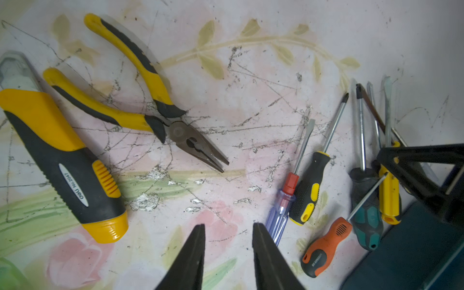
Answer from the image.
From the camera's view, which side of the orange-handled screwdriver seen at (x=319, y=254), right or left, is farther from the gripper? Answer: Right
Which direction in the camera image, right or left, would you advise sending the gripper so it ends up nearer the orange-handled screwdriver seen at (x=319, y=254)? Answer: Right
